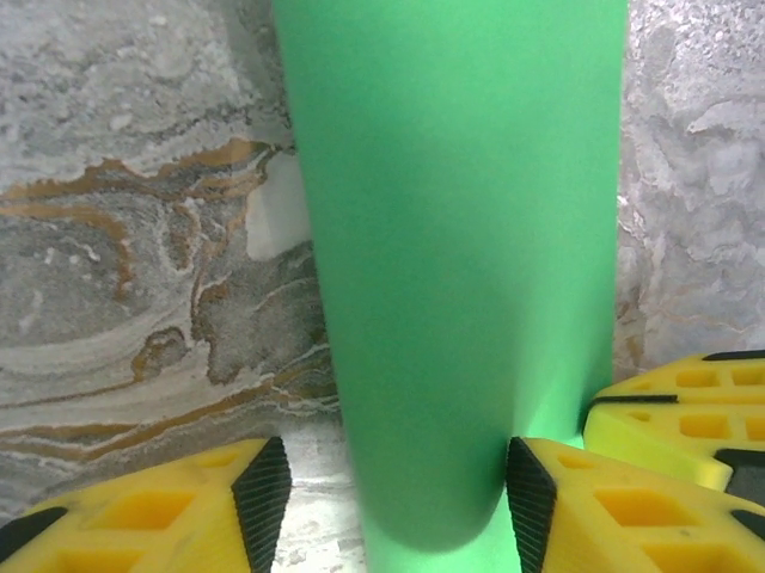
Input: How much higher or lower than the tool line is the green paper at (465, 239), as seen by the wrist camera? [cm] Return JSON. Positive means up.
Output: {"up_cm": 4.1}
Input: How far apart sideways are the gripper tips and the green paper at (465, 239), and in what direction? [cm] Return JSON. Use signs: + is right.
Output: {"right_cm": 1.3}
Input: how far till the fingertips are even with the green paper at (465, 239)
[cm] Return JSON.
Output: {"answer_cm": 1.7}
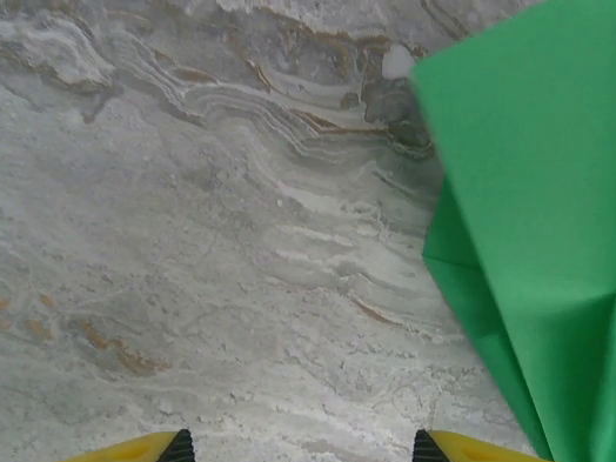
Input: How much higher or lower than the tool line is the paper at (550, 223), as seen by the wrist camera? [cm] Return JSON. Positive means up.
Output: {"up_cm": 2.1}
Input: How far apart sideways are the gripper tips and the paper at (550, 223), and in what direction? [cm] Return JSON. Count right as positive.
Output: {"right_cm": 8.6}
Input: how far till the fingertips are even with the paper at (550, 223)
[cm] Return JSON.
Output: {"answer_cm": 8.6}
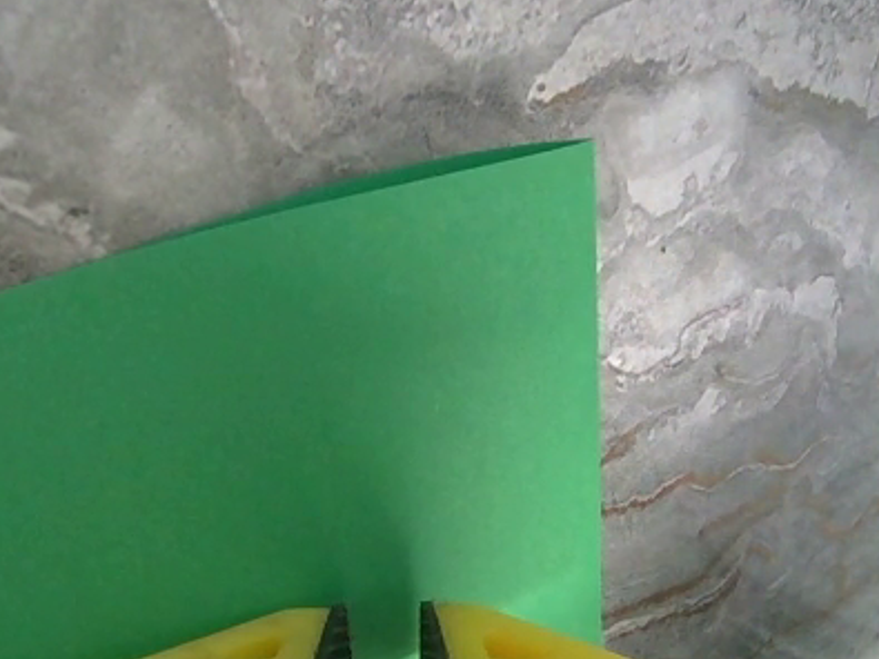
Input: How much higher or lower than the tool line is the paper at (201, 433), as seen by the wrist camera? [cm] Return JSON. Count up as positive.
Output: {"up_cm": 2.8}
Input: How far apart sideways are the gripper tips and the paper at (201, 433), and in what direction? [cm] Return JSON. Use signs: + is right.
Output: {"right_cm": -1.6}
